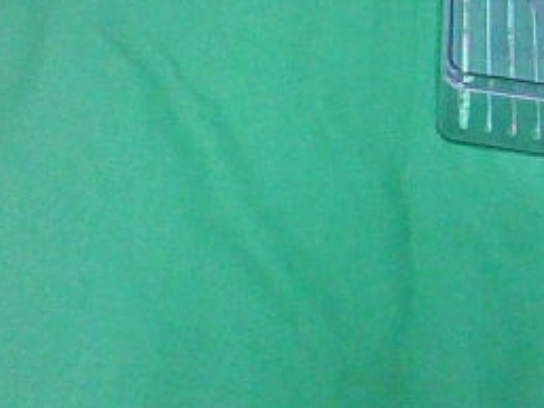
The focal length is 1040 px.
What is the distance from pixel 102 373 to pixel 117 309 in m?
0.025

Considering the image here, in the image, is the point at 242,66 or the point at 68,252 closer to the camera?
the point at 68,252

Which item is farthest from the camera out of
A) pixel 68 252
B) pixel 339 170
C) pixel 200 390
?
pixel 339 170

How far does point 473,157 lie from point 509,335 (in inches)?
3.32

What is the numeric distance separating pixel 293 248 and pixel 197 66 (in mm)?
102

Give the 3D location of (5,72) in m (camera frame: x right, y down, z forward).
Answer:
(-0.117, -0.058, 0.460)

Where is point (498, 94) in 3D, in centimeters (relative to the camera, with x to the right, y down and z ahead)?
(9.3, -4.5, 42.3)

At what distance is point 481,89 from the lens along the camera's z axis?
422 millimetres

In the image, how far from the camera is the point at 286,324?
1.321 feet

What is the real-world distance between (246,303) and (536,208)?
13.1 cm

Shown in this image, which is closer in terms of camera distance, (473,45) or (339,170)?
(339,170)

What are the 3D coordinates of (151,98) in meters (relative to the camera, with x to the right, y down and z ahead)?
(-0.053, -0.046, 0.458)

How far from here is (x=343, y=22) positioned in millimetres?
492

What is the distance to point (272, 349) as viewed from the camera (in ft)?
1.301

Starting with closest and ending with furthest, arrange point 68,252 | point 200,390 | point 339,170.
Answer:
point 200,390
point 68,252
point 339,170

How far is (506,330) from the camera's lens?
0.408 m

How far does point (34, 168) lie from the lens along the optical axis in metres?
0.433

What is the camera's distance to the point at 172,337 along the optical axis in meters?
0.397

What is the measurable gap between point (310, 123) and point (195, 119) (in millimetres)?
50

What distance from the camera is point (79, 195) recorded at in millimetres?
428

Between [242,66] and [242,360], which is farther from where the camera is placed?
[242,66]

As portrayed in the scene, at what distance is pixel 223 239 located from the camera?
421mm

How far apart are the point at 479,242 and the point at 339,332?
2.87 inches
